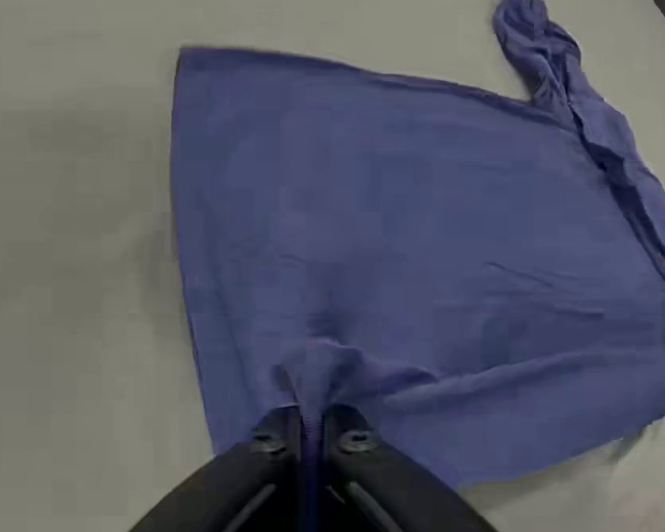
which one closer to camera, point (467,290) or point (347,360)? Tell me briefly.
Pretty sure it's point (347,360).

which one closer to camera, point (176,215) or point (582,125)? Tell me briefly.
Pretty sure it's point (176,215).

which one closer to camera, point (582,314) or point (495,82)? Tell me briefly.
Pretty sure it's point (582,314).

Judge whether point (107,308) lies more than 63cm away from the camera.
Nope.

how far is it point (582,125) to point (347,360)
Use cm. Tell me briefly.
About 44.2cm.

